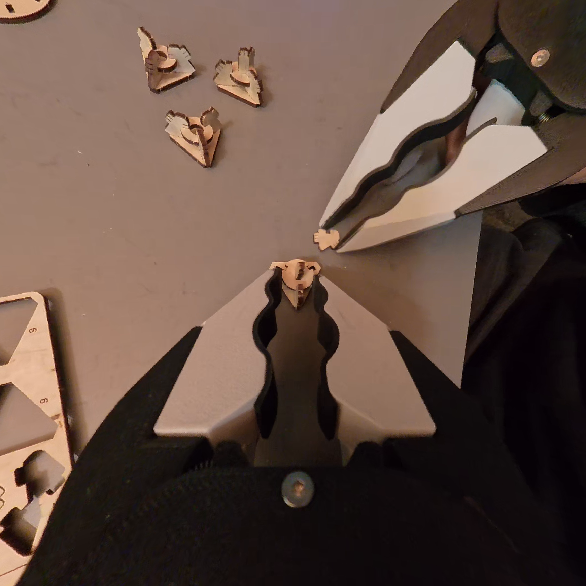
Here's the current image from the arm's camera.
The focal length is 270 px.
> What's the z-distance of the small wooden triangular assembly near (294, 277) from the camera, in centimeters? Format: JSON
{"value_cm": 15.2}
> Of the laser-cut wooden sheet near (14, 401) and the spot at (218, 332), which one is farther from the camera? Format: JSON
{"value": "laser-cut wooden sheet near (14, 401)"}
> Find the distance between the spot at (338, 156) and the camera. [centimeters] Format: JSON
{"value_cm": 19.3}
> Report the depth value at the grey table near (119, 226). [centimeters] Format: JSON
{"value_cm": 14.6}
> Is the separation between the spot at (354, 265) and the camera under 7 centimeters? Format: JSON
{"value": false}
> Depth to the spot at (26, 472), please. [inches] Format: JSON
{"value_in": 4.3}
